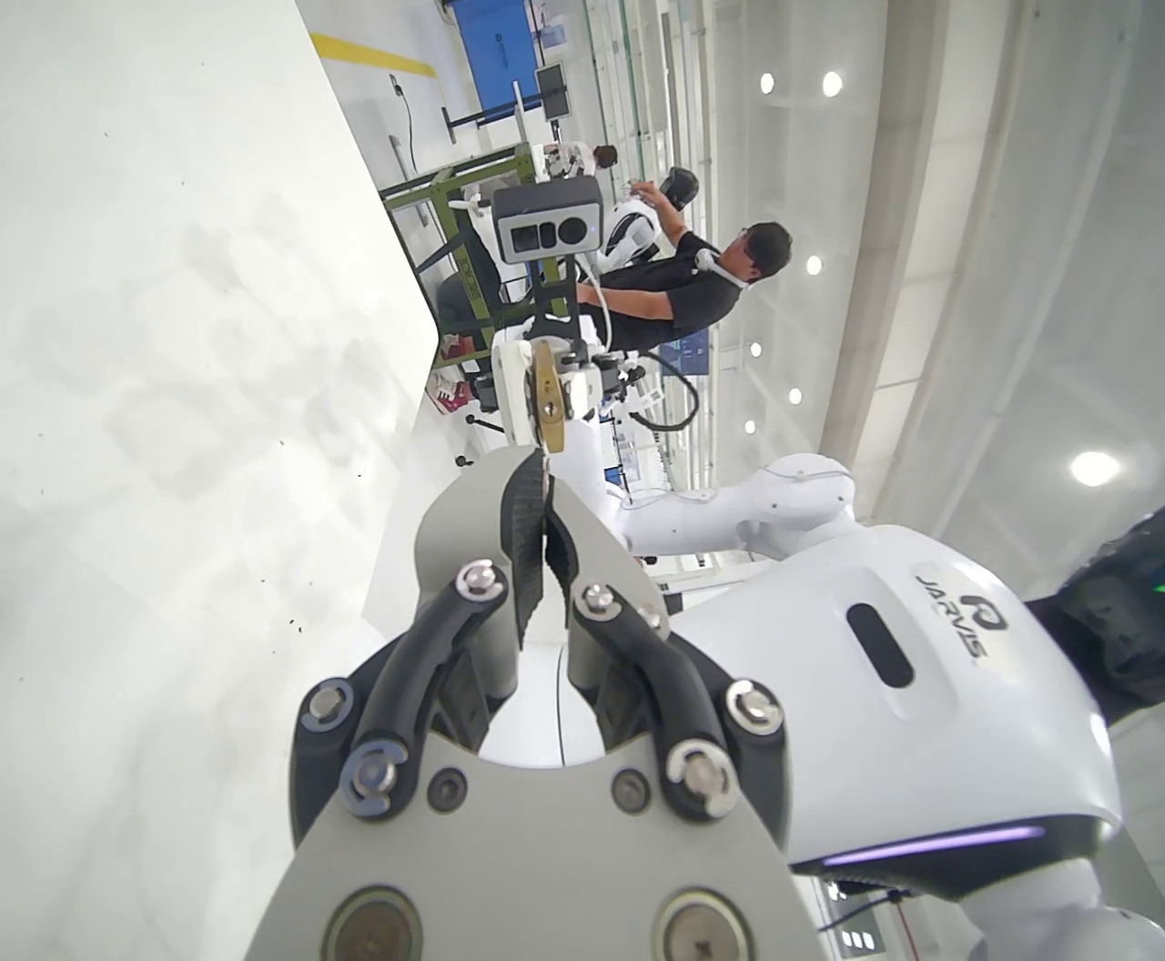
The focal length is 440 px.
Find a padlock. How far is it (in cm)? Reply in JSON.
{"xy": [548, 406], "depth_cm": 20.6}
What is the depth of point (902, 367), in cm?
352.4
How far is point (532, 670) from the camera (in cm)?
41.4
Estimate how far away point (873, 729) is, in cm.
29.4
